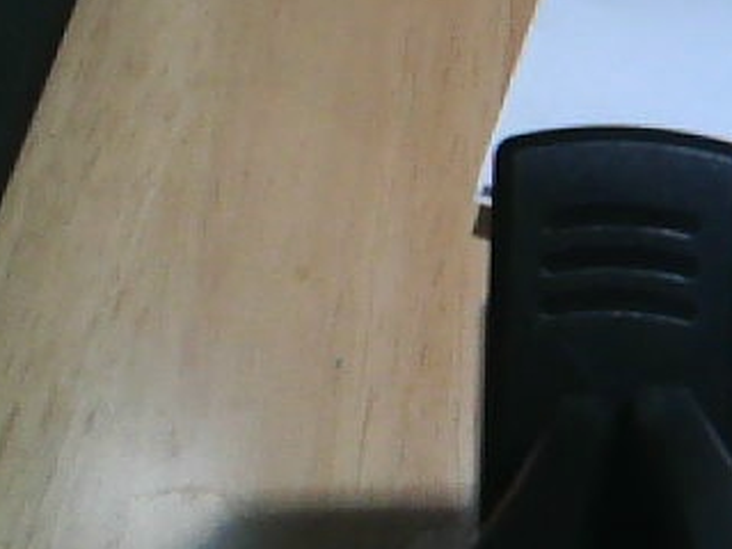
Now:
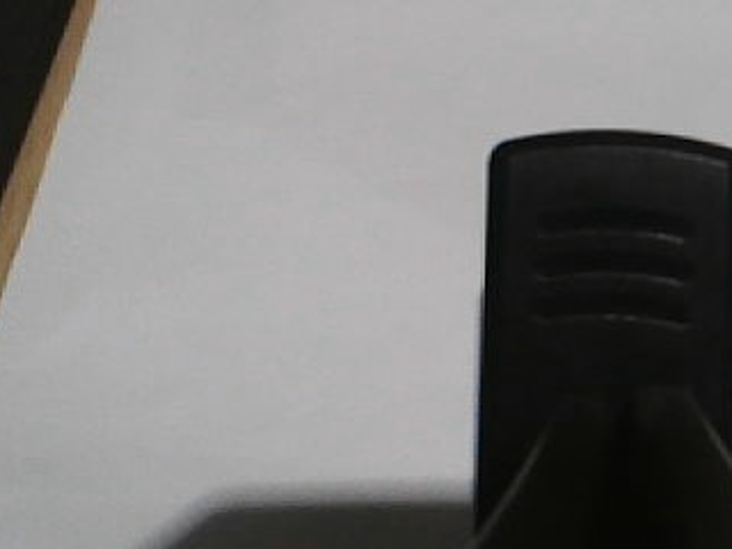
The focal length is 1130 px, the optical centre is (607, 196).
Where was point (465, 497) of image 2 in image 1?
[469, 498]
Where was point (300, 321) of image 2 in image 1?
[303, 321]
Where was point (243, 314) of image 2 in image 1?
[245, 314]
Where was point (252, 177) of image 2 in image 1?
[255, 176]
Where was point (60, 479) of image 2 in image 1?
[62, 478]
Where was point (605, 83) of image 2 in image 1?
[608, 84]
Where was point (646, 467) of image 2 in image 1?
on the gripper
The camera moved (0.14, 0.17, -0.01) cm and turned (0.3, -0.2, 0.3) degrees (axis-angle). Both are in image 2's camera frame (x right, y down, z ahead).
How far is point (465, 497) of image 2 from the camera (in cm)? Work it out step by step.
In image 1: (469, 498)
Lens distortion: small
Without the rotation = (469, 498) rotated by (-0.3, 0.2, -0.3) degrees = (474, 505)
Parallax in x = 474 − 465 = 9 px, too small to triangulate
Depth by eye ≈ 20.8 cm
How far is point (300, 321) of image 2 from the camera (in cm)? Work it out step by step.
In image 1: (303, 321)
Lens distortion: small
Without the rotation = (303, 321) rotated by (-0.3, 0.2, -0.3) degrees = (308, 328)
Parallax in x = 308 − 300 = 8 px, too small to triangulate
Depth by eye ≈ 22.3 cm
